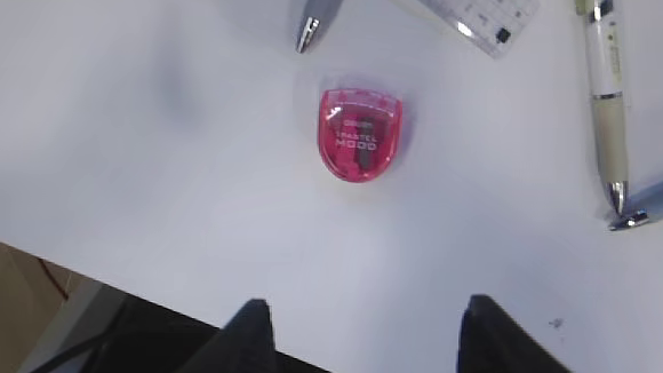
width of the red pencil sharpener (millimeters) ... 36
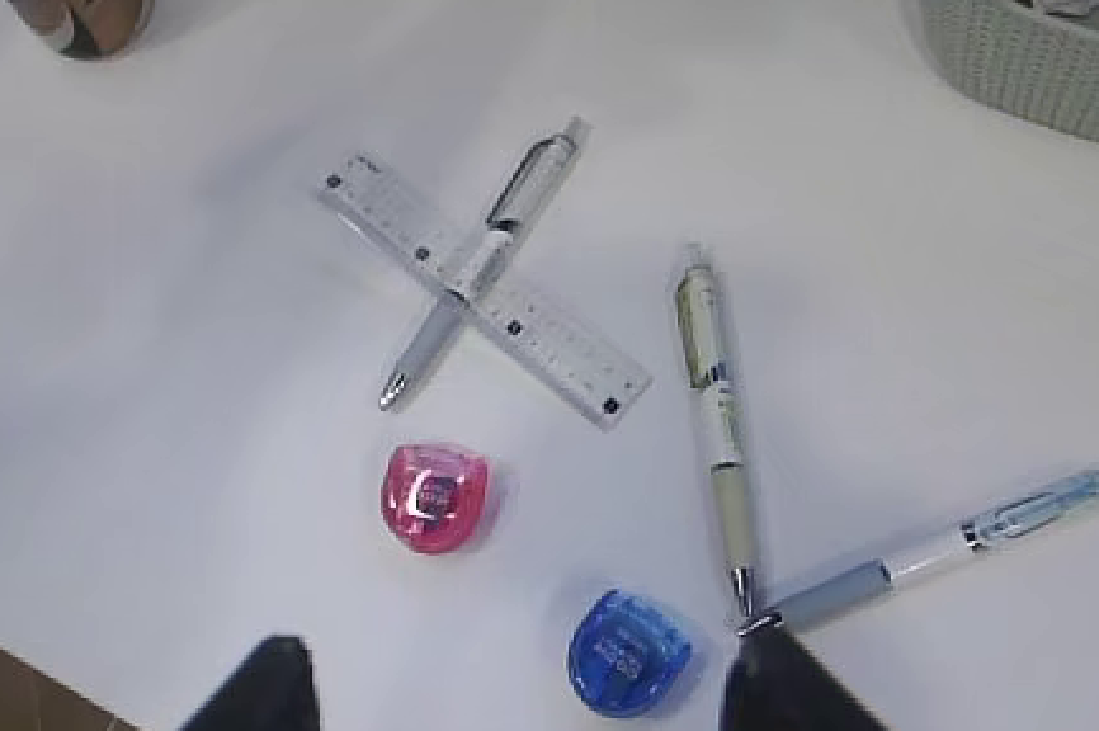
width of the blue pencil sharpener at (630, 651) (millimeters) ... 37
